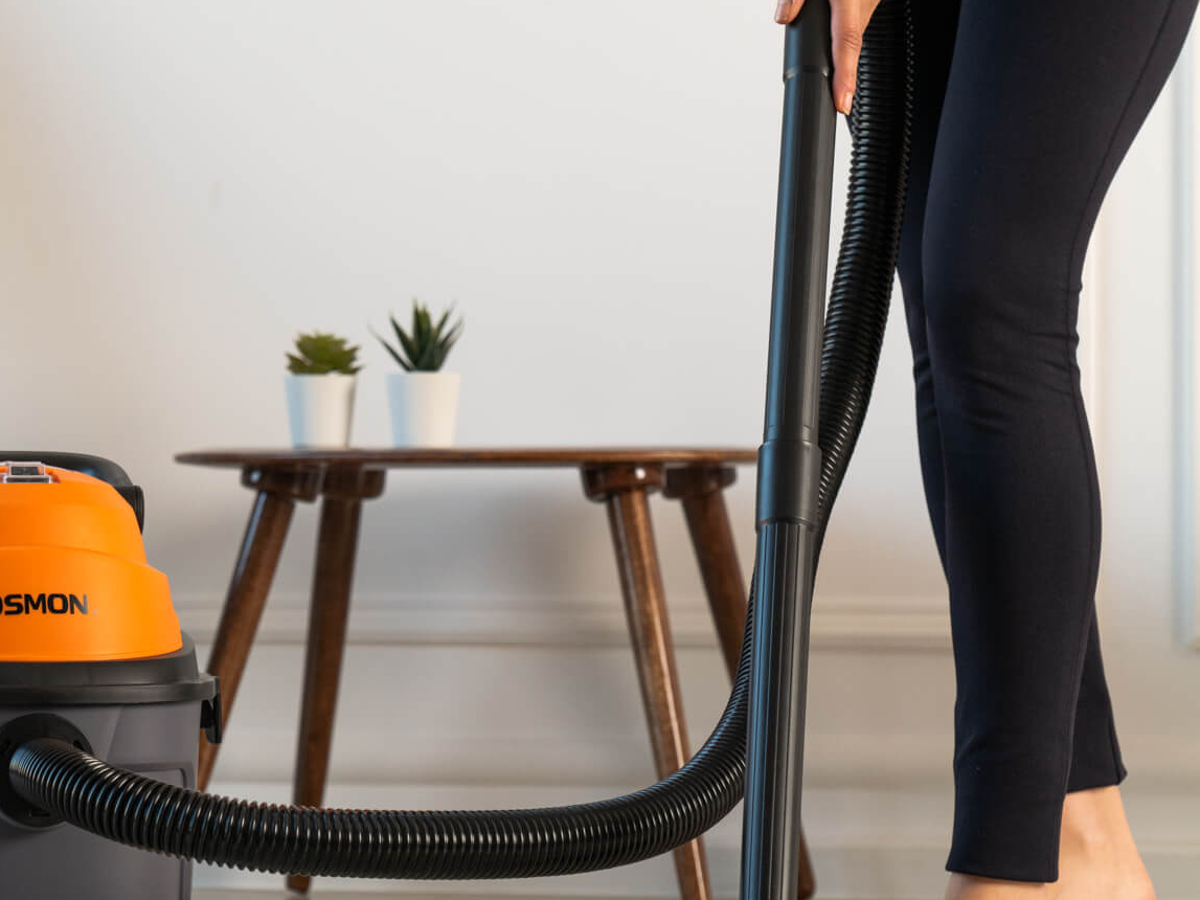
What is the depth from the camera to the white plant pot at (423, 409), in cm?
391.3
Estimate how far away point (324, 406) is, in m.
3.936
